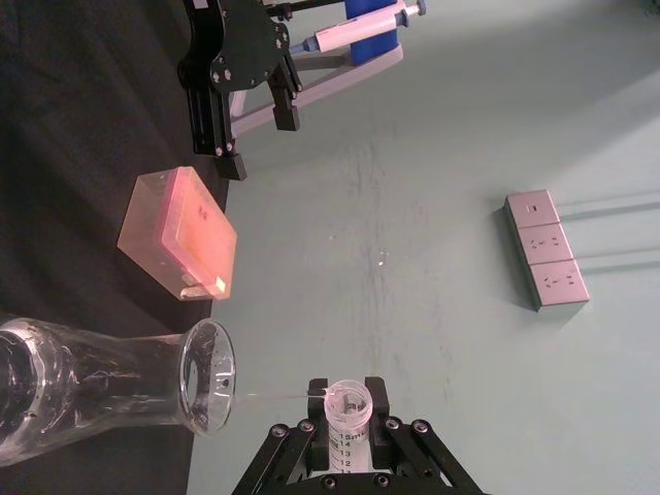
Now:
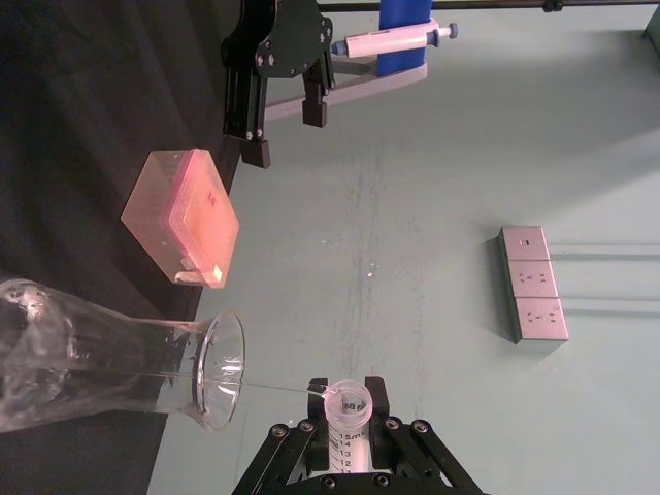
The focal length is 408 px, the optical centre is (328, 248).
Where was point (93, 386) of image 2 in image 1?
[93, 409]
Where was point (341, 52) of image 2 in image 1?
[313, 48]
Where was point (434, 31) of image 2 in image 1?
[402, 11]
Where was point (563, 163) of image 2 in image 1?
[560, 122]
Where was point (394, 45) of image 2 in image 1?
[364, 32]
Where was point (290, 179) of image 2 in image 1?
[288, 182]
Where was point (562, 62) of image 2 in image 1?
[546, 19]
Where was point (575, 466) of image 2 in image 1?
[614, 426]
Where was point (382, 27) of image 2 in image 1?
[349, 16]
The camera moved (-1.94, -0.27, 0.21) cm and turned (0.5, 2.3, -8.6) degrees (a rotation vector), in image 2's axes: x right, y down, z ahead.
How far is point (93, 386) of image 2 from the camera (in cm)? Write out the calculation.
Match in image 1: (93, 409)
Lens distortion: small
Corrected for the turn = (93, 409) rotated by (-0.5, -2.3, 8.6) degrees = (47, 378)
Parallax in x = 47 - 93 = -46 px
Pixels from centre = 47 - 328 = -281 px
Depth = (focal length * move right - pixels from centre * move ahead) / parallax = (408 * (-1.94) - (-281) * 0.21) / (-46) = (-791.52 - (-59.01)) / (-46) = -732.51 / (-46) = 15.9 cm
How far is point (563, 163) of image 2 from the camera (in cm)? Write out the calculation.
Match in image 1: (560, 122)
Lens distortion: small
Corrected for the turn = (560, 122) rotated by (-0.5, -2.3, 8.6) degrees = (554, 163)
Parallax in x = 554 - 563 = -9 px, too small to triangulate
Depth by eye ~ 101.0 cm
